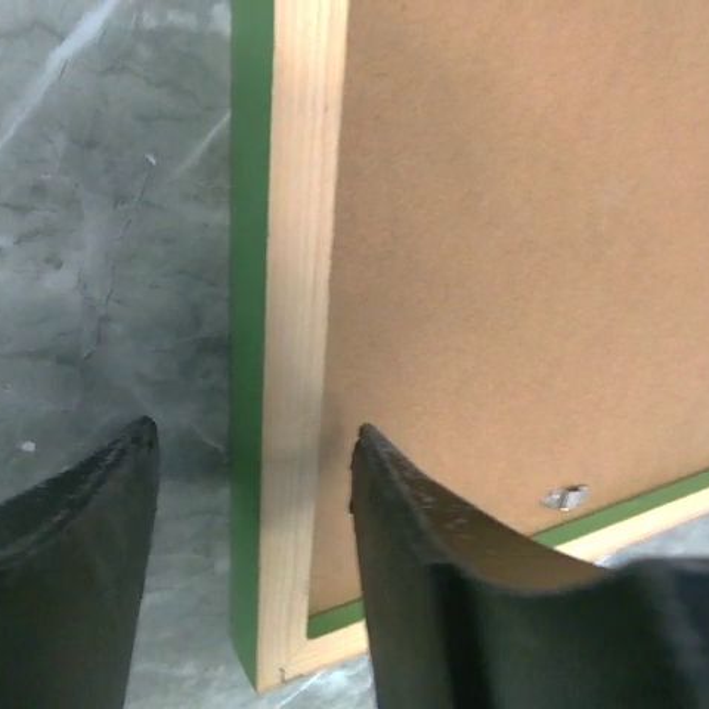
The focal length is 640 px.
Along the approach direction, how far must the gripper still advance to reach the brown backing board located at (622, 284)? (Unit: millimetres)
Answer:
59 mm
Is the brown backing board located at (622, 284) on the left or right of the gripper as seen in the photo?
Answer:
right
